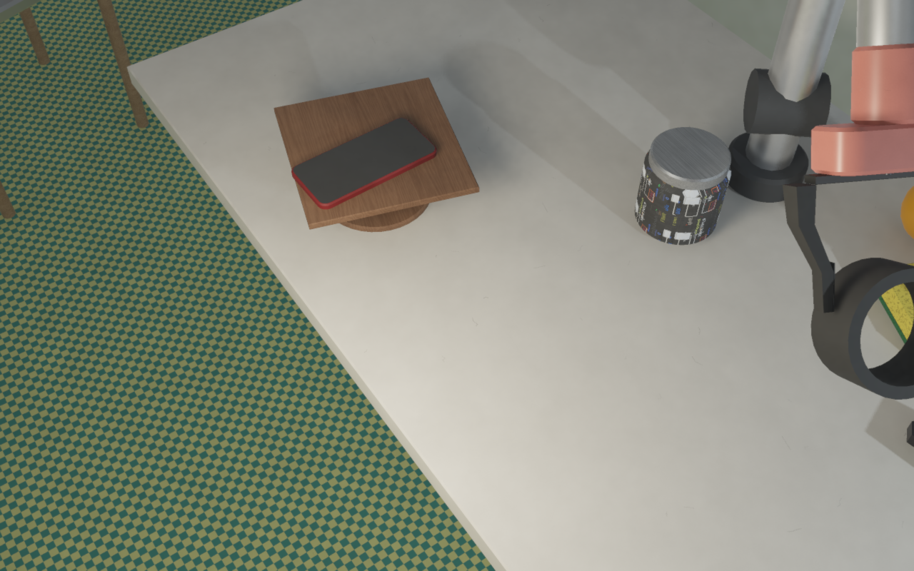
> Quick check: how far is the jar located at column 683, row 185 from the phone located at column 363, row 163? Use metres.
0.326 m
> How far from the camera would you say the jar located at column 683, row 185 is? Use metres.
Depth: 1.013 m.
> I want to know how far the spot at column 628, row 355 is from the spot at column 850, row 191. Use metres.
I'd say 0.354 m.
> need distance the spot at column 542, row 163 to the spot at column 710, row 193
Use metres.
It's about 0.217 m.
> Let me know the depth of the spot at column 850, row 191. Use metres.
Estimated at 1.134 m.
